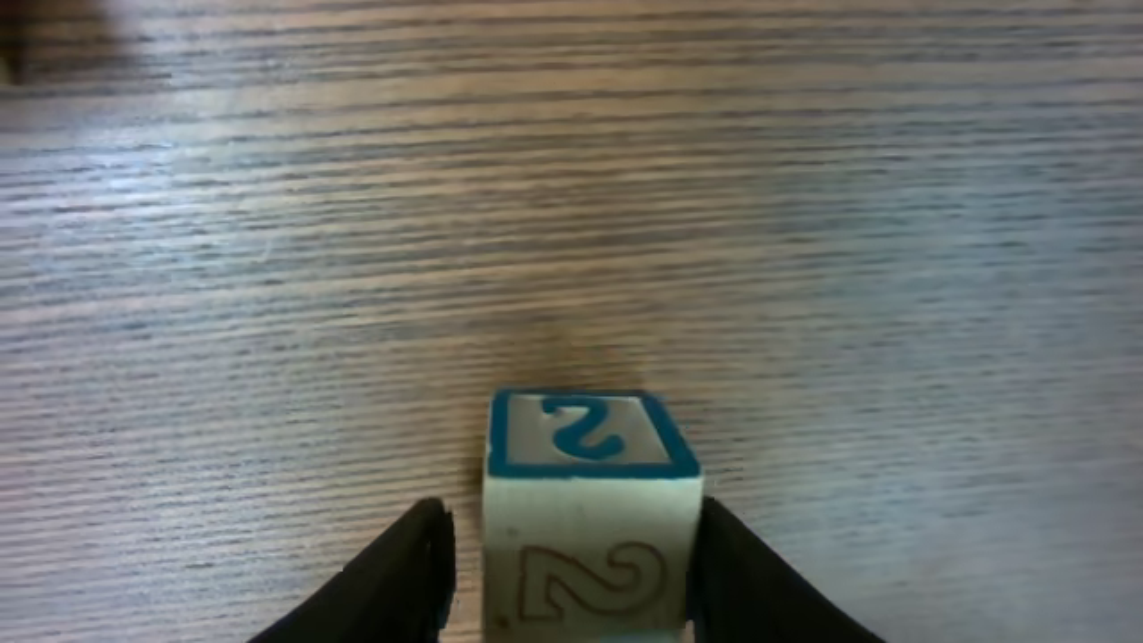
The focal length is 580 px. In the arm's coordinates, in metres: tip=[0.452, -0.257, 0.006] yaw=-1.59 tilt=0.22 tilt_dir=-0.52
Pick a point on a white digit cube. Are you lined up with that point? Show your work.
White digit cube: pixel (593, 475)
Going straight down, the gripper lands at: (568, 528)
Offset right in the image ≈ 0.003 m
Offset up in the image ≈ 0.018 m
Image right, in the arm's axes = (cos(yaw), sin(yaw)) = (cos(-1.59), sin(-1.59)) = (-0.019, -1.000)
Image up, in the arm's axes = (-sin(yaw), cos(yaw)) = (1.000, -0.019)
Move = offset right × image right + offset up × image up = 0.003 × (-0.019, -1.000) + 0.018 × (1.000, -0.019) = (0.018, -0.003) m
Goal = tip + move = (0.452, -0.257) + (0.018, -0.003) = (0.470, -0.260) m
Distance to move = √(0.018² + (-0.003)²) = 0.018 m
Lined up (within 0.02 m)? 0.018 < 0.02, so yes
